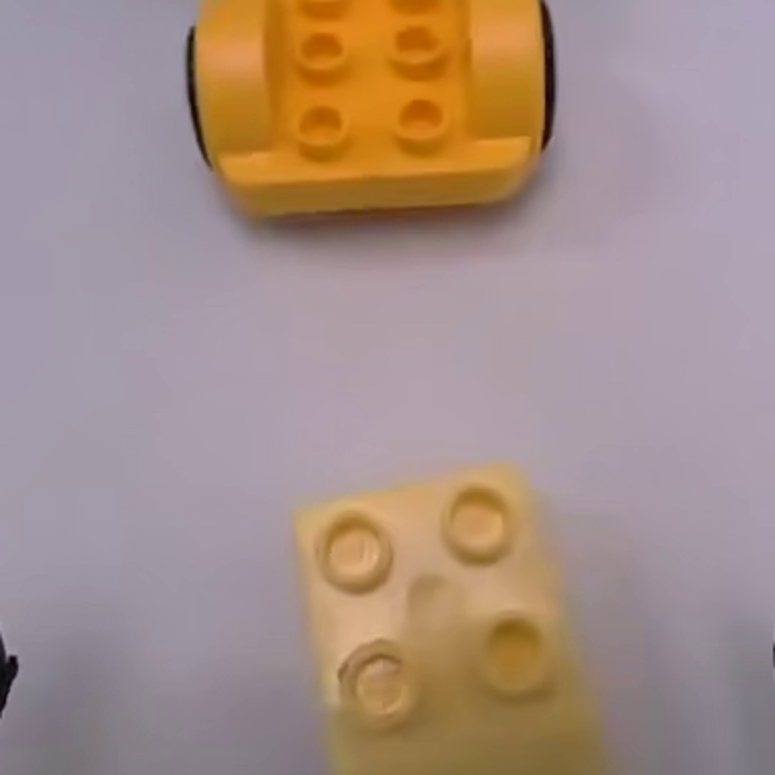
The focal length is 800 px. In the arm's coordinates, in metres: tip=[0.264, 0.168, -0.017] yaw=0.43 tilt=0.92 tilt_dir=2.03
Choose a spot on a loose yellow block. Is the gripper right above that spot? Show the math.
Loose yellow block: at (434, 609)
Going straight down, the gripper lands at: (391, 630)
Gap right in the image: about 0.005 m
Gap up in the image: about 0.002 m
Image right, in the arm's axes = (cos(yaw), sin(yaw)) = (cos(0.43), sin(0.43)) = (0.909, 0.417)
Image up, in the arm's axes = (-sin(yaw), cos(yaw)) = (-0.417, 0.909)
Move = gap right * image right + gap up * image up = 0.005 * (0.909, 0.417) + 0.002 * (-0.417, 0.909) = (0.004, 0.004) m
Goal = tip + move = (0.264, 0.168) + (0.004, 0.004) = (0.268, 0.172) m
Distance to move = sqrt(0.004^2 + 0.004^2) = 0.006 m
Lined up (within 0.02 m)? 0.006 < 0.02, so yes
